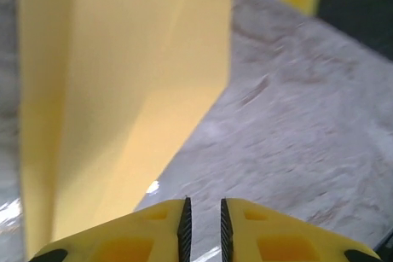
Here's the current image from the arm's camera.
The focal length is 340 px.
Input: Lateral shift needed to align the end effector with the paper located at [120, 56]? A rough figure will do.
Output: 0.03 meters left
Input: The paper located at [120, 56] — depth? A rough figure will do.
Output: around 0.13 meters
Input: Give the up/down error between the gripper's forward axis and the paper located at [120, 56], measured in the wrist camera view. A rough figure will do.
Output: 0.03 meters up
